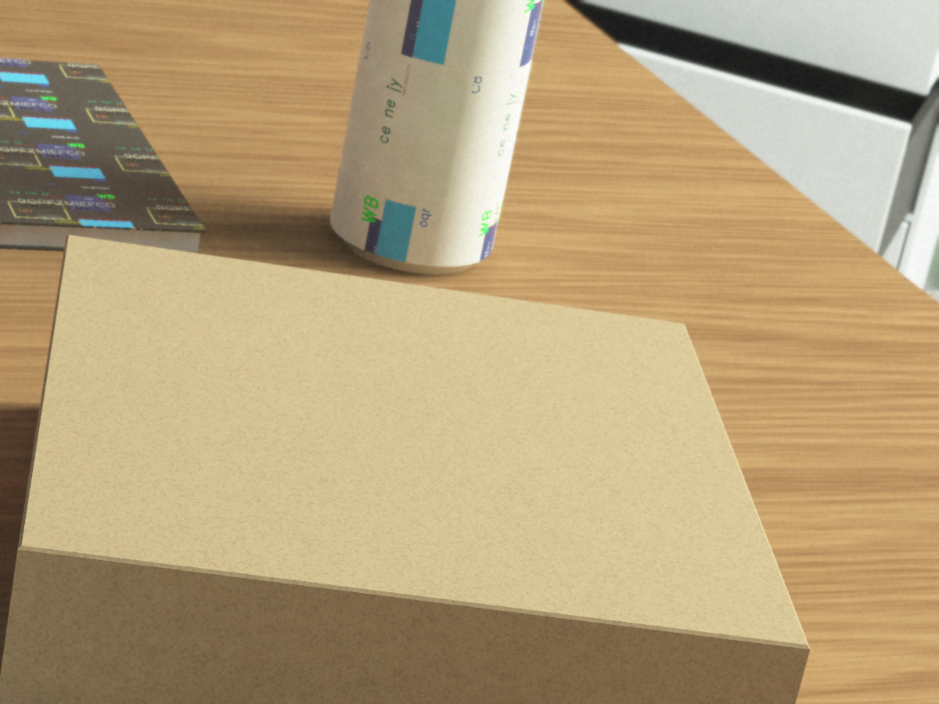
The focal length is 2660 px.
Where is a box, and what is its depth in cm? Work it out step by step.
Location: (379, 501)
Edges: (30, 468), (781, 576)
Apparent size = √((781 - 30)² + (576 - 468)²) = 759 px
True size ≈ 19.9 cm
Distance from the camera = focal length × true size / apparent size = 2660 × 19.9 / 759 = 69.7 cm
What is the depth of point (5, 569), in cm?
75.2
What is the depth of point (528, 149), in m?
1.179
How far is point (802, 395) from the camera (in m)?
0.979
